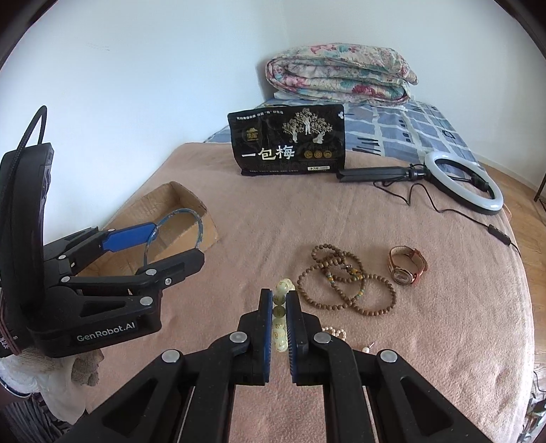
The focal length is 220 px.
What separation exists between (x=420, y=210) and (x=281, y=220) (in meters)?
0.268

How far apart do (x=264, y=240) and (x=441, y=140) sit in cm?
78.3

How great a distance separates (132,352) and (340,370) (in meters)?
0.318

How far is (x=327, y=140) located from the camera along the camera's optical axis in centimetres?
40.5

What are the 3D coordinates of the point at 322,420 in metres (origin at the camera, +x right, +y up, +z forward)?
(0.052, -0.207, 0.150)

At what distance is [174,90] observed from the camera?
0.566m

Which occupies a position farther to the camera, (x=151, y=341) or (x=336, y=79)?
(x=336, y=79)

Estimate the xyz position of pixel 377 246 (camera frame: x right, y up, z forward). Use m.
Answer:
(0.160, -0.037, 0.302)

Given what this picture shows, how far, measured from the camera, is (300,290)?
26.6cm

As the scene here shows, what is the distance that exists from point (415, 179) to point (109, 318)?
532 mm

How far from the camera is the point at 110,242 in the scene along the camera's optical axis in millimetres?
153

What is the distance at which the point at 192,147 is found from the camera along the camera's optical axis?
24.97 inches

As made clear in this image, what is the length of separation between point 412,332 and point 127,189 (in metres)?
0.704

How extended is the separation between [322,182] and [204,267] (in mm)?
280

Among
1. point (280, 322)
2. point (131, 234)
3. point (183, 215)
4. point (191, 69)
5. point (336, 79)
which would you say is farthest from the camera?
point (336, 79)

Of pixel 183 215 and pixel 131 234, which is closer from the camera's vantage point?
pixel 131 234

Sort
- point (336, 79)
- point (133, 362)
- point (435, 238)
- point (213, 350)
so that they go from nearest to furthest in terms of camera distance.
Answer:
point (213, 350) → point (133, 362) → point (435, 238) → point (336, 79)

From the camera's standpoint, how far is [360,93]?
0.863m

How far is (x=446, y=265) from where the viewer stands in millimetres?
254

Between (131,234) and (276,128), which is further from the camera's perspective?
(276,128)

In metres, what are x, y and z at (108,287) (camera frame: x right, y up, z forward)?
(-0.091, -0.034, 0.090)

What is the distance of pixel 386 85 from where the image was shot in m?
0.782

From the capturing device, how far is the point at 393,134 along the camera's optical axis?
0.627 meters
